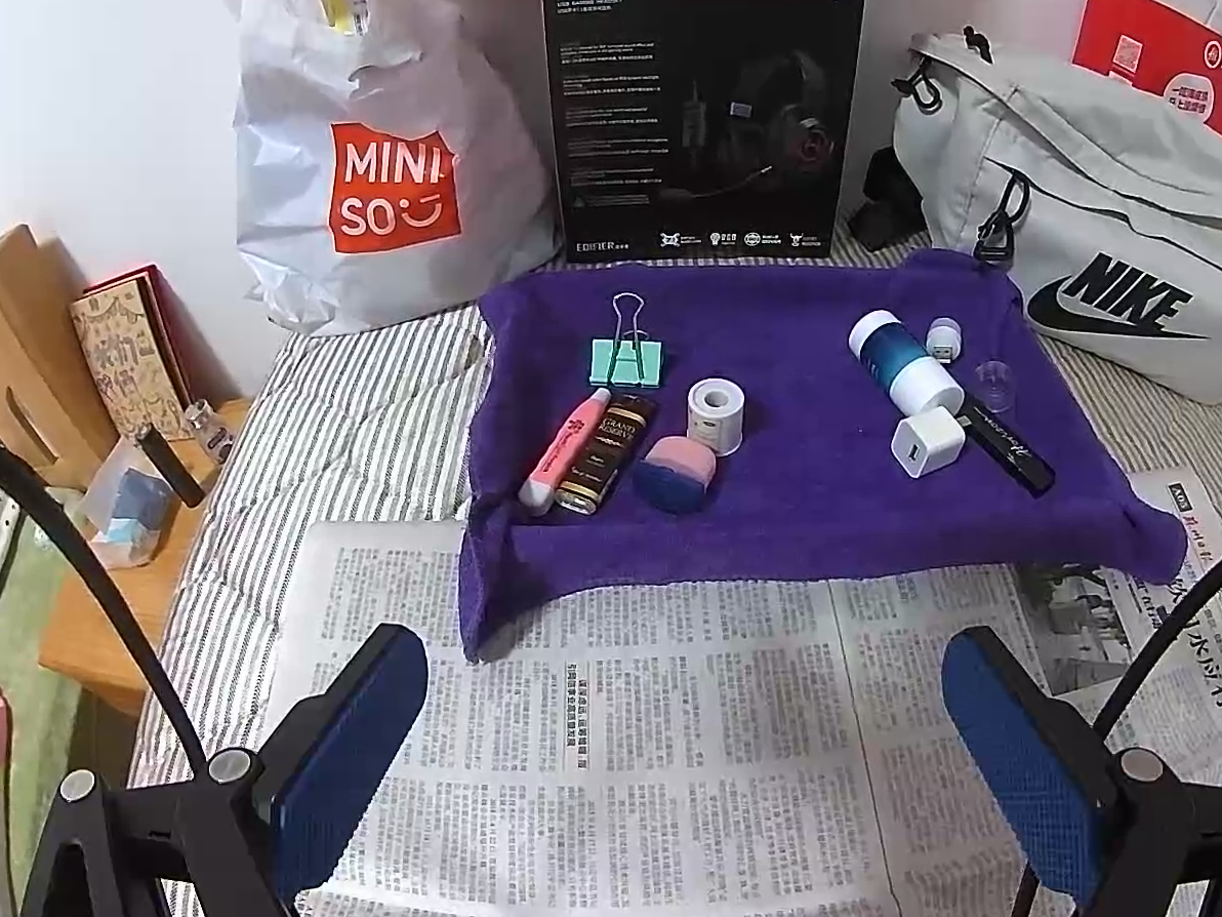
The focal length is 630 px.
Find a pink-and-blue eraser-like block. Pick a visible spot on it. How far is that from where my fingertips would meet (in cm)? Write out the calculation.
Where the fingertips would meet: at (683, 616), depth ~ 13.1 cm
Pink-and-blue eraser-like block: at (679, 473), depth ~ 30.3 cm
Ahead = object depth - fingertip depth = 30.3 - 13.1 = 17.2 cm
Right of the fingertips ~ -0.3 cm
Down from the fingertips ~ -2.5 cm
Distance = sqrt(ahead**2 + right**2 + down**2) = sqrt(17.2**2 + (-0.3)**2 + (-2.5)**2) = 17.4 cm
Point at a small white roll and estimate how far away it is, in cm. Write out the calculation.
Location: (717, 413)
Edge pixels: (716, 379), (716, 453)
Apparent size = 453 - 379 = 74 px
Actual size ~ 3.9 cm
Distance from the camera = focal length * actual size / apparent size = 630 * 3.9 / 74 = 33.2 cm
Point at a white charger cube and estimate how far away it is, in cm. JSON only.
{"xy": [928, 441], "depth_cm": 30.8}
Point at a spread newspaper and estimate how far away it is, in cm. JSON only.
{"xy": [657, 788], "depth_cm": 22.3}
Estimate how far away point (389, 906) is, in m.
0.181
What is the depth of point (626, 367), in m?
0.367
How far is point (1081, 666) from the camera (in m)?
0.250
